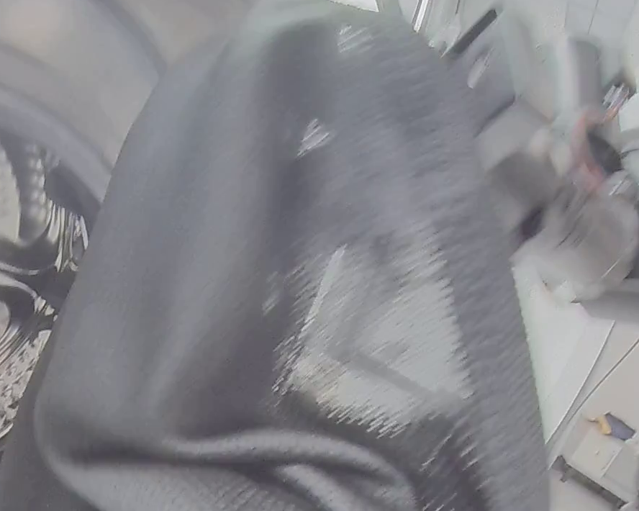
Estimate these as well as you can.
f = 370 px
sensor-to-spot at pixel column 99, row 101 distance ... 186 millimeters
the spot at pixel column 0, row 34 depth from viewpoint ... 124 millimeters
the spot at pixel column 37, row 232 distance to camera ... 422 millimeters
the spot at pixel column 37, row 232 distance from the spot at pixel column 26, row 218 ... 27 millimeters
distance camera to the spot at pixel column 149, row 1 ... 185 millimeters
